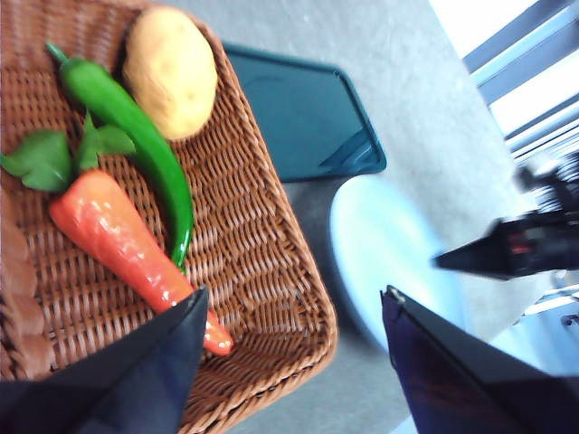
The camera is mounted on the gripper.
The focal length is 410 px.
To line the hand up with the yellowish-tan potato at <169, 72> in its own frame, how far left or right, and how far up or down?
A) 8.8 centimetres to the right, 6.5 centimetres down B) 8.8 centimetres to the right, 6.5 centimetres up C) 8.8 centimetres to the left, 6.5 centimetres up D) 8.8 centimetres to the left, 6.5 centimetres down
C
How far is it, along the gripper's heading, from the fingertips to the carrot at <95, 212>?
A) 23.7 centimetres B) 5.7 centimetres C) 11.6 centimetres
C
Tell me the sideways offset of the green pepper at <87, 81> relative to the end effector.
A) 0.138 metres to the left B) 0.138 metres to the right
A
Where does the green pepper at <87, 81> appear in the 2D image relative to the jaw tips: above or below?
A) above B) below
A
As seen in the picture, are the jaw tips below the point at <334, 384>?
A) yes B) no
B
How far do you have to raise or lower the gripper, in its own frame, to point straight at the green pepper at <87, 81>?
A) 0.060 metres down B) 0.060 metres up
B
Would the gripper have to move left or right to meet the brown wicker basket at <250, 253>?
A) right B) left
B
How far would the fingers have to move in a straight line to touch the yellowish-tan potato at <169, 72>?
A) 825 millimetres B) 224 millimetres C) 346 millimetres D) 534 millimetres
B
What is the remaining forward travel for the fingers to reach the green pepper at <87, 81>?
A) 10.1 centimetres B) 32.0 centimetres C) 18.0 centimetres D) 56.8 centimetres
C
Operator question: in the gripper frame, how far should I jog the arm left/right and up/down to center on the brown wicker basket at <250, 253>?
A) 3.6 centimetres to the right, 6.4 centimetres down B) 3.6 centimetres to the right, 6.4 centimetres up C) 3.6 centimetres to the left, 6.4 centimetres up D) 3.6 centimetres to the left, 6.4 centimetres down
D
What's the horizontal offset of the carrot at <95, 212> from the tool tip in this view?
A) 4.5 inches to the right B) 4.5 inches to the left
B
